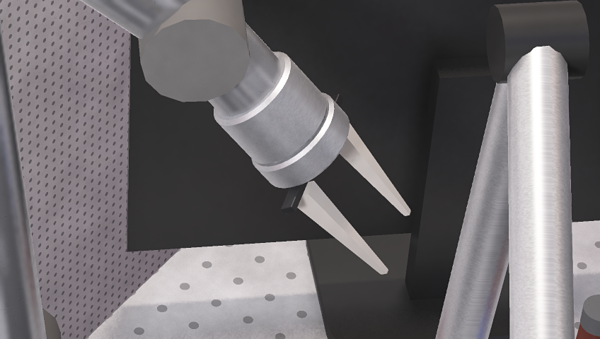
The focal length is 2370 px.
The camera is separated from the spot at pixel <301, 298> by 219 centimetres.
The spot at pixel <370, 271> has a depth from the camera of 221 centimetres.
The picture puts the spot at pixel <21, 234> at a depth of 178 centimetres.
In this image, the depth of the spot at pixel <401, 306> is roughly 218 centimetres.
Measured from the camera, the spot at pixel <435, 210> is 211 centimetres away.
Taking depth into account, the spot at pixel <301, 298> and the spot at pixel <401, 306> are 9 centimetres apart.
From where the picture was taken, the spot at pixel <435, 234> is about 213 centimetres away.
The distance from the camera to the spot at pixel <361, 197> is 212 centimetres.
